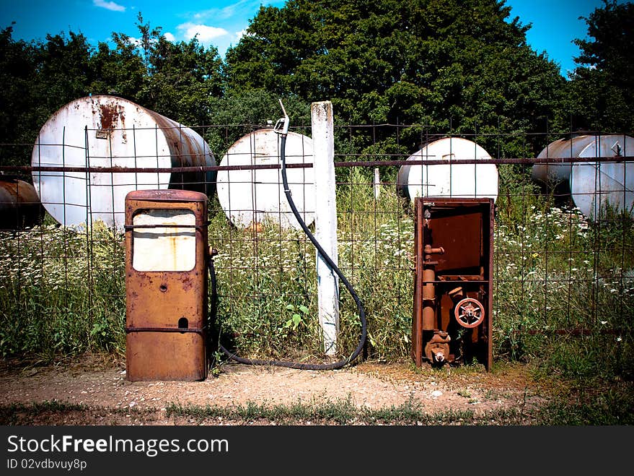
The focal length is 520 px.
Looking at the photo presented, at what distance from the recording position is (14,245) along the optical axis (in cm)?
803

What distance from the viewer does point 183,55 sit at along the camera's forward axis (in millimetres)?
26715

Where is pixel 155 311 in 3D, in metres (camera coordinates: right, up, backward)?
(-1.33, -0.61, -4.27)

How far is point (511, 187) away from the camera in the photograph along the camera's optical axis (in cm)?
1180

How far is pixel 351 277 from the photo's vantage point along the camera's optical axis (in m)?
5.31

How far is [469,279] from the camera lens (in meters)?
4.52

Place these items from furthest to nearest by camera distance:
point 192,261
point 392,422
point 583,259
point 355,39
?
point 355,39
point 583,259
point 192,261
point 392,422

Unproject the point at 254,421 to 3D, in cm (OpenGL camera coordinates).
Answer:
(-44, -130, -367)

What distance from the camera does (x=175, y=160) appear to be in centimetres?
1010

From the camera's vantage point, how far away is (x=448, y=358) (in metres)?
4.57

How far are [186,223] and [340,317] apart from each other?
1.70 m

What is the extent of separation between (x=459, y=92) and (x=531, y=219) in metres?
16.9

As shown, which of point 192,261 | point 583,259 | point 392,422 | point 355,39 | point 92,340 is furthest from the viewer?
point 355,39

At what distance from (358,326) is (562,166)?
9115mm

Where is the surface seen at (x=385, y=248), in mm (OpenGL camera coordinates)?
(818, -130, -6165)

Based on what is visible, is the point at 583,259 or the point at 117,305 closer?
the point at 117,305

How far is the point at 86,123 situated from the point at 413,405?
9.03m

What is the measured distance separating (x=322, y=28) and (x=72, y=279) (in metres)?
22.2

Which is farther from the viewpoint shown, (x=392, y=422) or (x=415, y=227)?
(x=415, y=227)

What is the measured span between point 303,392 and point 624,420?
2309 millimetres

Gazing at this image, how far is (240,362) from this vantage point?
4.82m

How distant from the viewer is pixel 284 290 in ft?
17.3

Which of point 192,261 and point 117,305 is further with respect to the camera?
point 117,305
